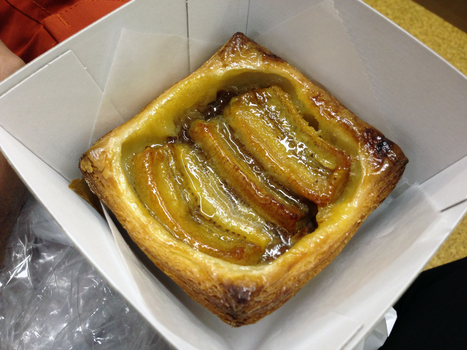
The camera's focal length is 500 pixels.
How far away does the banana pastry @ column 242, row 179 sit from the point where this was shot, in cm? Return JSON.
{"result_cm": 19.7}
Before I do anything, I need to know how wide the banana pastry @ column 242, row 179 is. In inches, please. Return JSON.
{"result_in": 4.5}
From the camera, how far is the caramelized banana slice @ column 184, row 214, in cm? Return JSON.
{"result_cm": 19.2}
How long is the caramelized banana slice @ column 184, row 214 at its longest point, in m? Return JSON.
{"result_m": 0.059}
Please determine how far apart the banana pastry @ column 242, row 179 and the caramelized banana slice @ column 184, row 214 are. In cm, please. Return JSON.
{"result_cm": 2.7}
